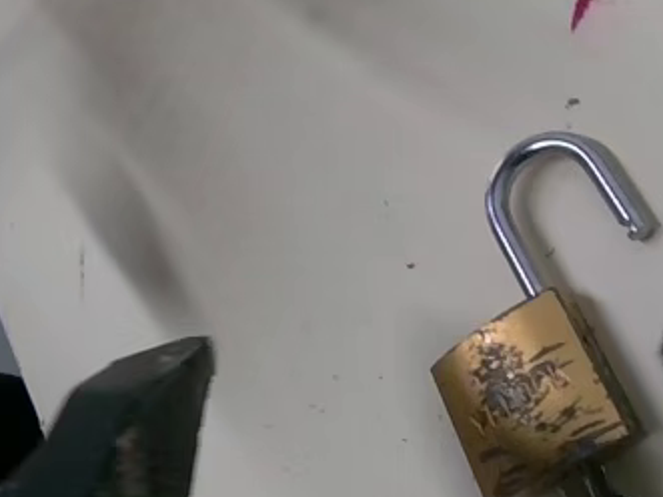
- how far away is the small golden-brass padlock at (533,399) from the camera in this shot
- ~10 cm
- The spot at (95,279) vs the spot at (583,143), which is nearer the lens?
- the spot at (583,143)
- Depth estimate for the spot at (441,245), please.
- ~13 cm
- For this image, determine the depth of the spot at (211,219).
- ~17 cm
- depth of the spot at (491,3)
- ~13 cm
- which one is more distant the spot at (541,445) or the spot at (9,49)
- the spot at (9,49)
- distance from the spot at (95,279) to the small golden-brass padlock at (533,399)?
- ~13 cm
